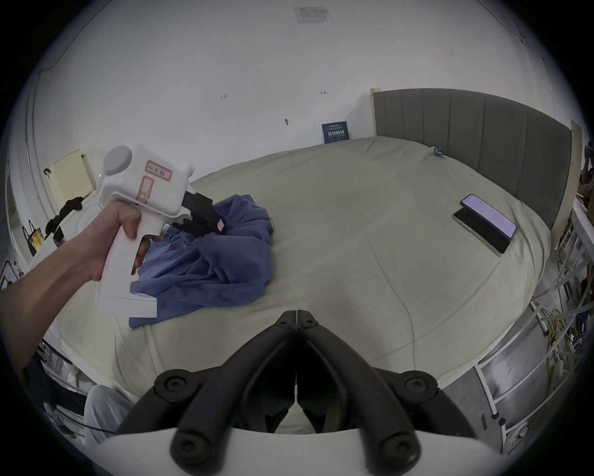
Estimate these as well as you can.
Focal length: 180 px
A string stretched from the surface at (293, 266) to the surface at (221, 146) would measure 108.3 cm.
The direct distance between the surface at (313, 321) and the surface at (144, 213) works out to 20.8 cm.
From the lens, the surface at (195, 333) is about 20.7 cm away.
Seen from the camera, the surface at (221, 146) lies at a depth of 98.8 cm.
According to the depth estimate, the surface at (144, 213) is 15.1 cm from the camera.
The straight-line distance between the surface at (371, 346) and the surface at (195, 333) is 23.8 cm.
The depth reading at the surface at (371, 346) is 16.1 cm.
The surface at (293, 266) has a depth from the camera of 27.3 cm.
